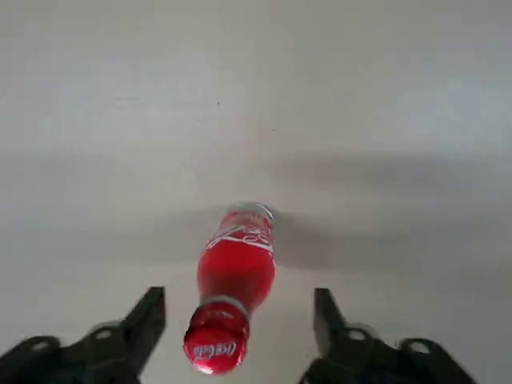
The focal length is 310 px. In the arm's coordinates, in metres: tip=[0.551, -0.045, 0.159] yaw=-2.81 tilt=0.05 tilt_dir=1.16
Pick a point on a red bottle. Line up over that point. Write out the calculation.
Red bottle: pixel (237, 267)
Going straight down, the gripper lands at: (240, 297)
Gap right in the image ≈ -0.004 m
Gap up in the image ≈ 0.006 m
Image right, in the arm's axes = (cos(yaw), sin(yaw)) = (cos(-2.81), sin(-2.81)) = (-0.946, -0.326)
Image up, in the arm's axes = (-sin(yaw), cos(yaw)) = (0.326, -0.946)
Move = gap right × image right + gap up × image up = -0.004 × (-0.946, -0.326) + 0.006 × (0.326, -0.946) = (0.006, -0.004) m
New position = tip + move = (0.551, -0.045) + (0.006, -0.004) = (0.557, -0.049) m
Distance to move = √(0.006² + (-0.004)²) = 0.007 m
Already lined up (within 0.02 m)? 0.007 < 0.02, so yes
